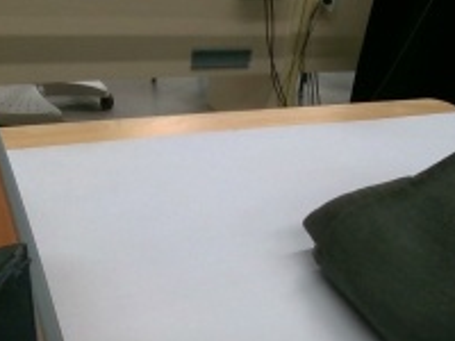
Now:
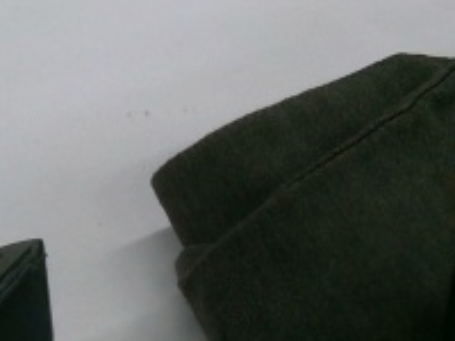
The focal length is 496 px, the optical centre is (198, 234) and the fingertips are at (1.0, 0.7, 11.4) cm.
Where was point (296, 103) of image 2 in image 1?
[362, 190]
